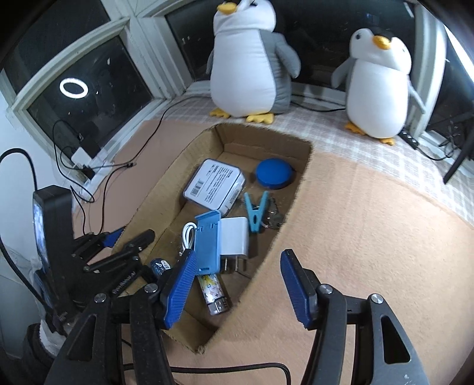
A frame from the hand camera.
Quick one: is the dark blue round lid under 2 centimeters wide?
A. Yes B. No
B
What's the range from the camera to the shallow cardboard box?
A. 12.9 centimeters B. 29.1 centimeters C. 19.4 centimeters D. 43.7 centimeters
B
Find the depth of the light blue clip @ [255, 215].
A. 35.5 centimeters B. 22.5 centimeters
B
Camera-to-dark blue round lid range?
A. 24.5 centimeters B. 36.3 centimeters
A
